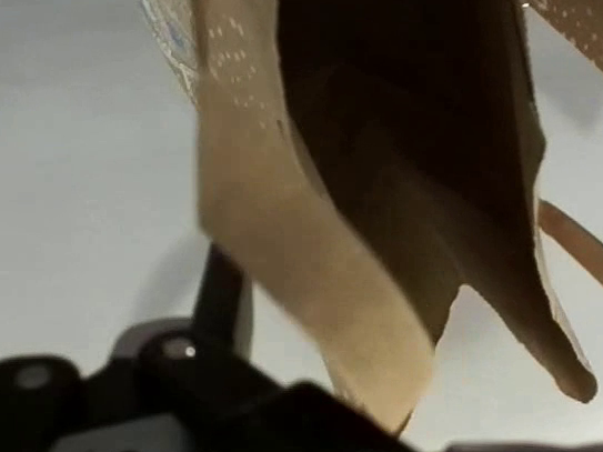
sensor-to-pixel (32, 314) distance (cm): 65.2
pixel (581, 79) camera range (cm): 80.2
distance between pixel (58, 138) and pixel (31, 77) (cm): 11.8
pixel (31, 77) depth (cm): 87.9
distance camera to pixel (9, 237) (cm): 71.5
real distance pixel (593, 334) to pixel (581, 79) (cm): 30.4
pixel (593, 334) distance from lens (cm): 61.1
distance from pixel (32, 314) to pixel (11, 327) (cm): 1.8
